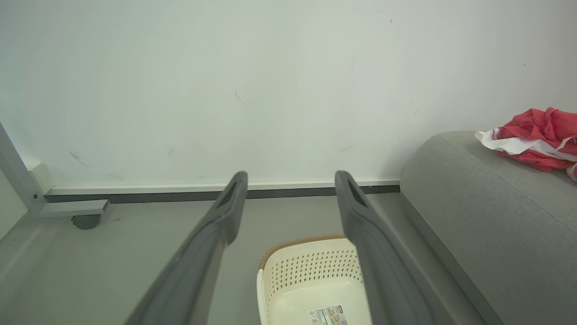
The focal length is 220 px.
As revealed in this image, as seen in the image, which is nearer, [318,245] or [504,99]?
[318,245]

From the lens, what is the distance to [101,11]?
435mm

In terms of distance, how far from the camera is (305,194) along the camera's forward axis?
802mm

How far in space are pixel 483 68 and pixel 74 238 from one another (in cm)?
130.5

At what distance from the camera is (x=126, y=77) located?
510mm

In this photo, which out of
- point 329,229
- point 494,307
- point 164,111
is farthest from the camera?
point 329,229

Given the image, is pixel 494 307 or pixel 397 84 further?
pixel 397 84

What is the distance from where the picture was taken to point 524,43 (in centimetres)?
63.2

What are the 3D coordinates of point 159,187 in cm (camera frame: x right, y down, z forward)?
(-40.4, 4.4, 67.0)

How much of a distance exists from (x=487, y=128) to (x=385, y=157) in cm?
41.6

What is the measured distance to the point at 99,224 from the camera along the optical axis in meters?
0.60

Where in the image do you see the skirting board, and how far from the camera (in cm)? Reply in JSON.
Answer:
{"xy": [180, 189], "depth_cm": 68.4}

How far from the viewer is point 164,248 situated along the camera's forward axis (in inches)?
22.80

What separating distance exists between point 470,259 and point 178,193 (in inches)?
32.03

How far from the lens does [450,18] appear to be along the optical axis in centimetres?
56.7

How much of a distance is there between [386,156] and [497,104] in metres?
0.43

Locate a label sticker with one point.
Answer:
(329, 315)

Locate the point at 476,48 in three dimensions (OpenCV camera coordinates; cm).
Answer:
(55.8, -37.4, 62.4)

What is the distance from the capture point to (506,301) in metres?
0.41
